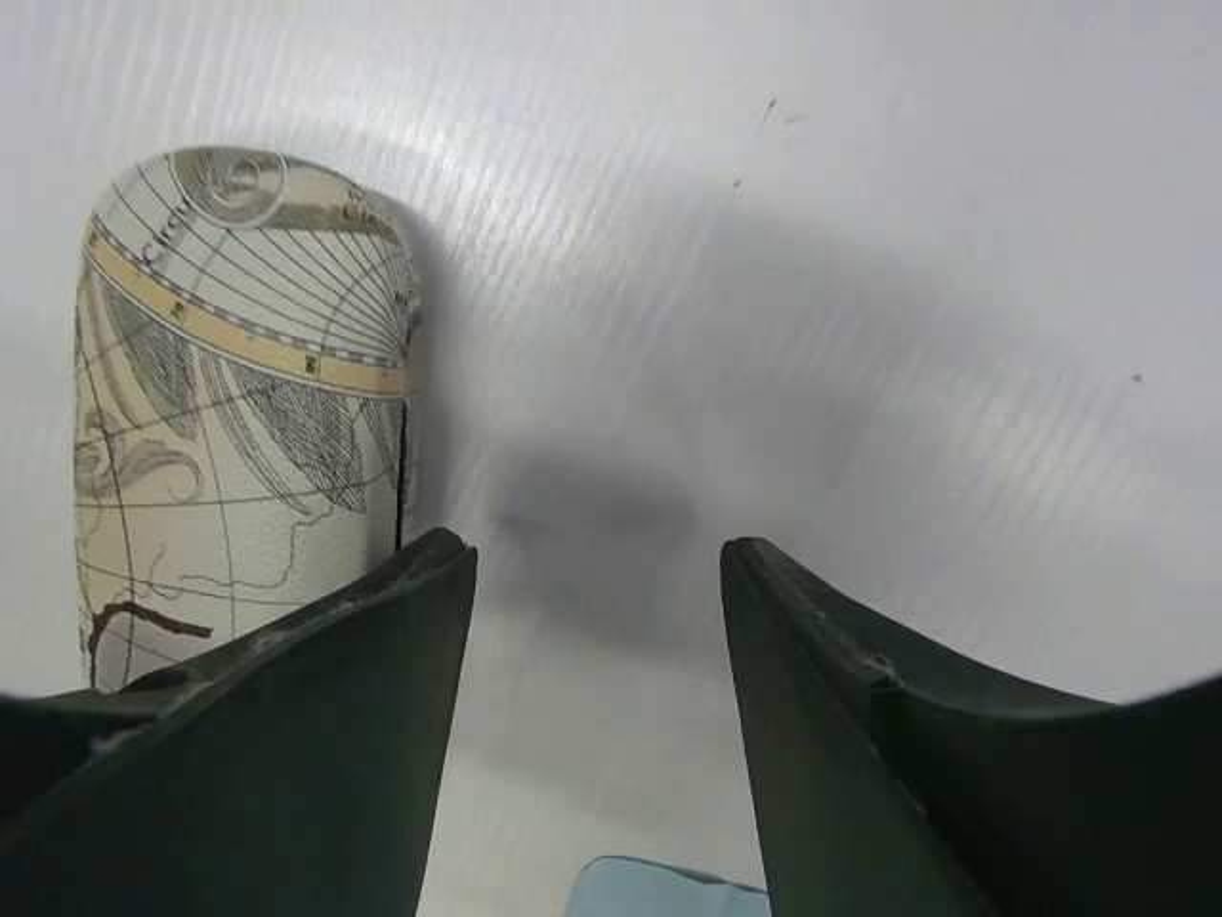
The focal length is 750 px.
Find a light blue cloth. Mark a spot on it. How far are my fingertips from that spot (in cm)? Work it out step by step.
Where the fingertips would meet: pixel (593, 546), depth ≈ 14.9 cm
Light blue cloth: pixel (659, 889), depth ≈ 19.2 cm
Forward = object depth - fingertip depth = 19.2 - 14.9 = 4.3 cm
Right of the fingertips ≈ 1.6 cm
Down from the fingertips ≈ 9.4 cm
Distance = √(forward² + right² + down²) = √(4.3² + 1.6² + 9.4²) = 10.5 cm
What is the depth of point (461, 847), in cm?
19.0
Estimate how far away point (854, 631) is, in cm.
9.0
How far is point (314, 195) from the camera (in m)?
0.13
